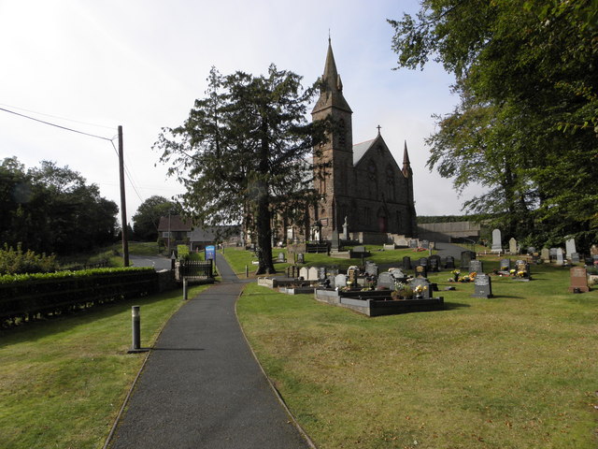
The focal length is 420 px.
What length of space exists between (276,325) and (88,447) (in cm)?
702

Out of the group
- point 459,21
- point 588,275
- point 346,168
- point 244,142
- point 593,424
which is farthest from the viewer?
point 346,168

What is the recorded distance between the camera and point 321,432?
16.8 ft

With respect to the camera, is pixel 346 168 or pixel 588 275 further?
pixel 346 168

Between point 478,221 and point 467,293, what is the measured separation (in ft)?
52.1

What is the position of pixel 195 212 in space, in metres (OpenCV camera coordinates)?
(-7.32, -0.83, 29.47)

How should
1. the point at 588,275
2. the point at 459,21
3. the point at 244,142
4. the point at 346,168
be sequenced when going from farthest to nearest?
the point at 346,168, the point at 244,142, the point at 588,275, the point at 459,21

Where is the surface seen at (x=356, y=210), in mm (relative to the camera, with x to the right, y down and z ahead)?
(7722, -1946, 55875)

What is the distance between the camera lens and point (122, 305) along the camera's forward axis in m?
17.9

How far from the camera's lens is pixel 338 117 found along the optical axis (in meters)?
56.2

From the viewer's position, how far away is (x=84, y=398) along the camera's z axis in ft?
21.1

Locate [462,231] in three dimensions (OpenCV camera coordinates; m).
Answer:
(25.34, 1.08, 64.25)

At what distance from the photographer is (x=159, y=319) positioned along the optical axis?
13516 mm

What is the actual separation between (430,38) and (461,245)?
38798mm

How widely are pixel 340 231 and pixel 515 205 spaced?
24.1 m

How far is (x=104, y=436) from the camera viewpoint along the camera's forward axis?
5.16 meters

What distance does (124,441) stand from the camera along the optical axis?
16.5ft

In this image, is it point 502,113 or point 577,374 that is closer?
point 577,374

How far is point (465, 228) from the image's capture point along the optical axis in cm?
6406

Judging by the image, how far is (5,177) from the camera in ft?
189

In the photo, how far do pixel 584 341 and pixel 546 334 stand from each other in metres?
0.88

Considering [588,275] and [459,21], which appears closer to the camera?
[459,21]

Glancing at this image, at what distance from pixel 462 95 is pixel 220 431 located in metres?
36.9
